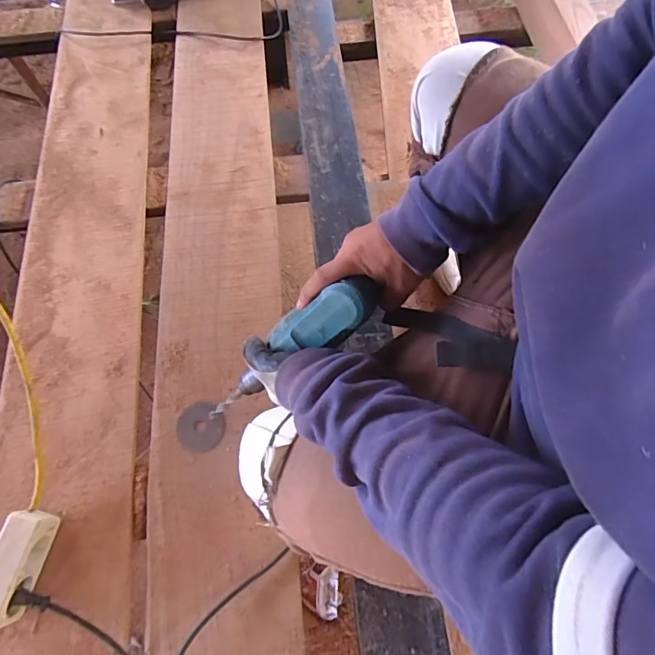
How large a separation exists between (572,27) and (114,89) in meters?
0.993

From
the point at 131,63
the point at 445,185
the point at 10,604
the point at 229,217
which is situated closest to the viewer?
the point at 445,185

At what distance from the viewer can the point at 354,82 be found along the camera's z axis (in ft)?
6.686

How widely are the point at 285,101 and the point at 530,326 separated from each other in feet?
5.811

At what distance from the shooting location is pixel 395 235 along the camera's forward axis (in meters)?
0.443

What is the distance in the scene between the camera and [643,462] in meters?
0.201

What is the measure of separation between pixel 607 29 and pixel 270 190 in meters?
0.543

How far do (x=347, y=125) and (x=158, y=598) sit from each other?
0.768 m

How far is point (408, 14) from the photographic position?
3.536 ft

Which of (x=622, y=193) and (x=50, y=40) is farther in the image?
(x=50, y=40)

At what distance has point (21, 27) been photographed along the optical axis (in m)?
0.991

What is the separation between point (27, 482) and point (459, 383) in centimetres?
57.0

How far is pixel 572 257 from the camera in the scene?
0.273m

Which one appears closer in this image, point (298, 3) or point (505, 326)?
point (505, 326)

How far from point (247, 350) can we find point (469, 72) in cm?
36.7

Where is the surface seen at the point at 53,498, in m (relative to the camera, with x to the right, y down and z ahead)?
(-0.352, 0.213, 0.617)

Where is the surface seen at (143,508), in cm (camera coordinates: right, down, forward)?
(-23.4, 22.4, 61.6)

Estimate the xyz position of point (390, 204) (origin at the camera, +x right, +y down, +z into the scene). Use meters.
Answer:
(0.116, -0.231, 0.840)

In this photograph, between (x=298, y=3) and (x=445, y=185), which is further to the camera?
(x=298, y=3)

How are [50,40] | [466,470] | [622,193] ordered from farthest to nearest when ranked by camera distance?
[50,40] > [466,470] > [622,193]

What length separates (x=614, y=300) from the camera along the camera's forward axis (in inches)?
9.60

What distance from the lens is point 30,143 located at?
206.0 cm

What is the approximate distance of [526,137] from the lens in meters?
0.370
